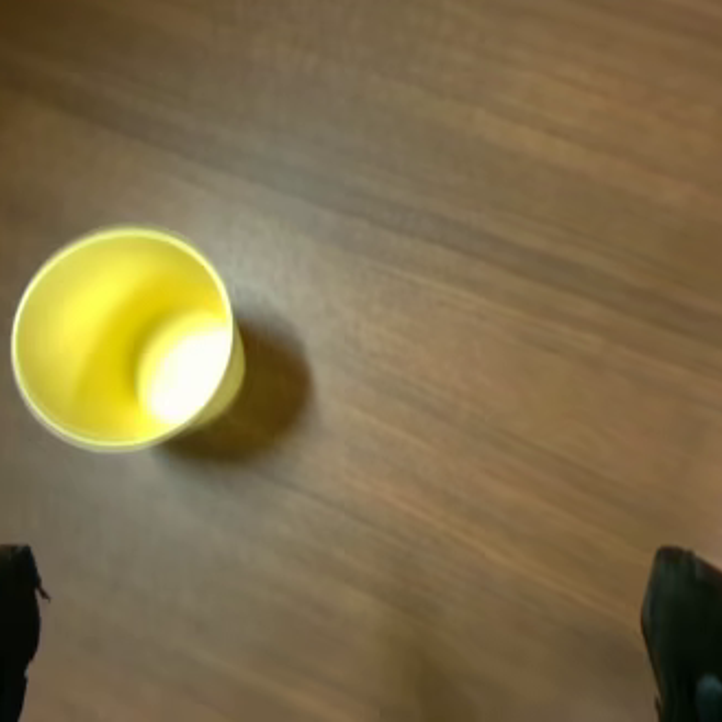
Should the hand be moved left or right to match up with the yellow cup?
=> Left.
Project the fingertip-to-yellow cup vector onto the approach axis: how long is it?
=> 21.5 cm.
